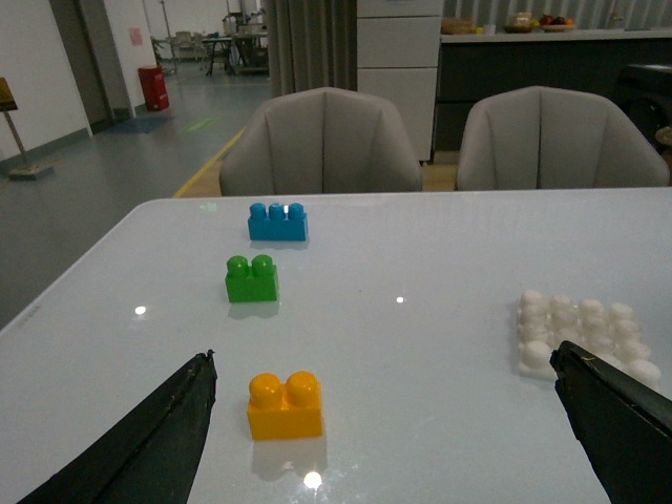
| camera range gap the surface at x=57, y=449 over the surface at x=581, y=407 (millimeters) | 289 |
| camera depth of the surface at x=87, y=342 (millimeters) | 504 |
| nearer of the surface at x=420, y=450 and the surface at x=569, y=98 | surface at x=420, y=450 |
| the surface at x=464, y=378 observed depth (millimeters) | 432 |
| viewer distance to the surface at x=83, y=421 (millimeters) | 403 |
